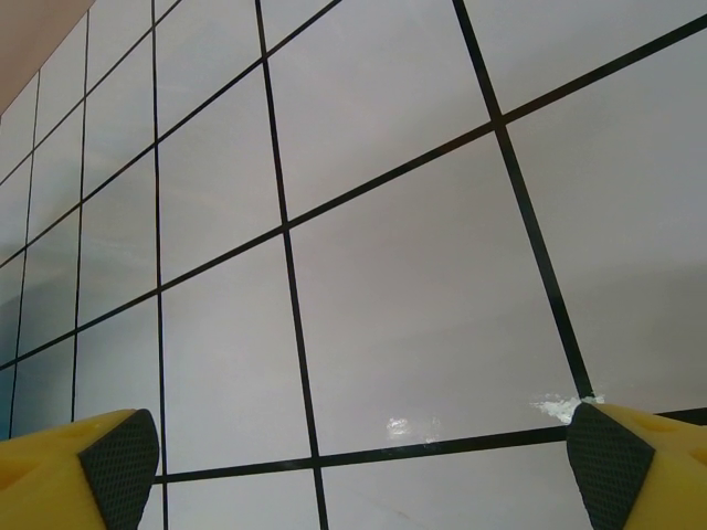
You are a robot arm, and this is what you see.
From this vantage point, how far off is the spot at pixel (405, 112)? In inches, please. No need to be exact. 7 inches
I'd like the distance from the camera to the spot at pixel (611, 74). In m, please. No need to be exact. 0.13 meters
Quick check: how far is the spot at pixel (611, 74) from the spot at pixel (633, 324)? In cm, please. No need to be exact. 8 centimeters
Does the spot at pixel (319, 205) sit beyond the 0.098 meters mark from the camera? Yes
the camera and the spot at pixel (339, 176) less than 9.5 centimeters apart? No
